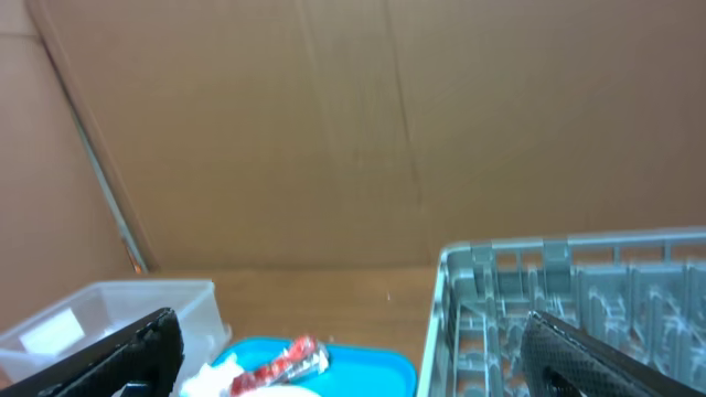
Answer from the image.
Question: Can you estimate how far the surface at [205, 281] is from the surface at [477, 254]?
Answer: about 42.8cm

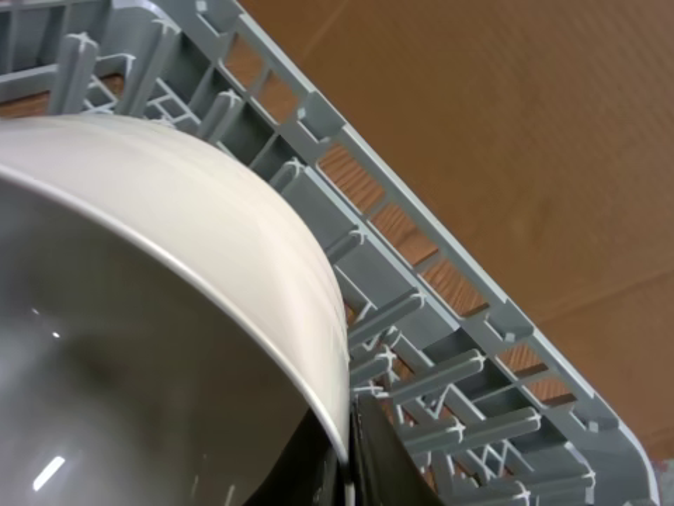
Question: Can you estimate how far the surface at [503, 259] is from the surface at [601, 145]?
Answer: about 14.2cm

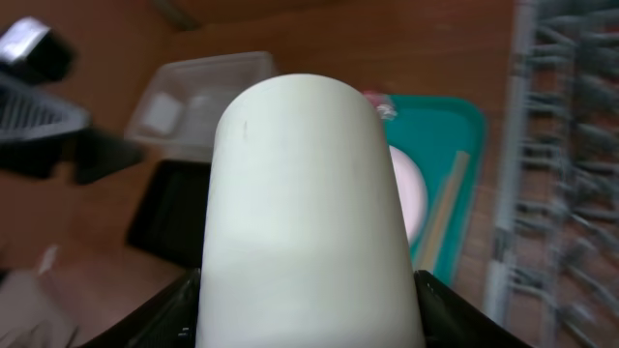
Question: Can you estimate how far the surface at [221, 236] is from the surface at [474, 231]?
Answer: about 36.4cm

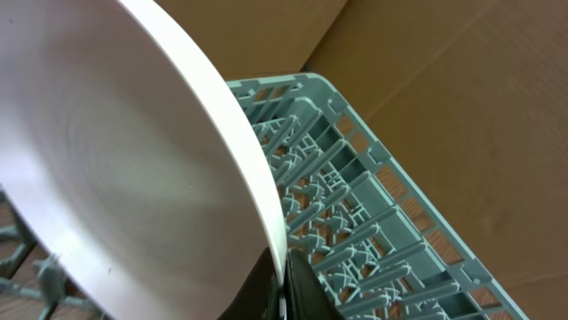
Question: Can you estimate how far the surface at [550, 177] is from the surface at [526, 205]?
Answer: about 5.3cm

